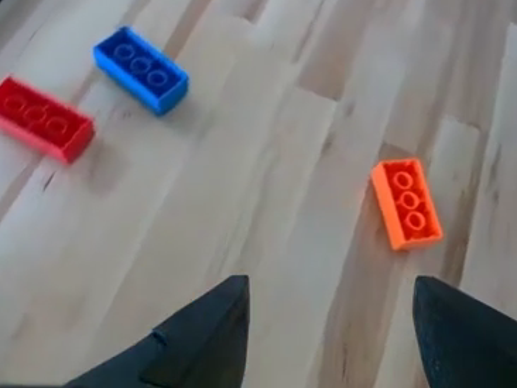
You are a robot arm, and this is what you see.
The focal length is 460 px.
If this image were projected onto a thin translucent screen, which side of the red block located at [26, 112] would the blue block located at [139, 67] seem to be on, right or left, to someone standing behind the screen? left
Put a dot at the midpoint of the blue block located at [139, 67] and the orange block located at [399, 179]: is the blue block located at [139, 67] to the dot's right or left? left
For a narrow frame that holds only half the photo, right or left, which half should go in so the orange block located at [399, 179] is included? right
